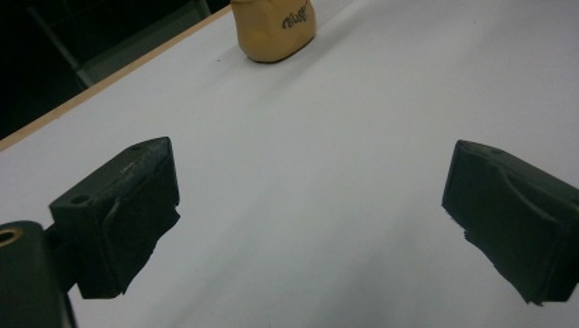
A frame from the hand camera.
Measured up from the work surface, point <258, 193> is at 0.0 centimetres.
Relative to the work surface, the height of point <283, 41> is 2.0 centimetres.
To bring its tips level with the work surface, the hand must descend 5.4 centimetres.
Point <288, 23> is 3.3 centimetres above the work surface.
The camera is 13.4 centimetres above the work surface.
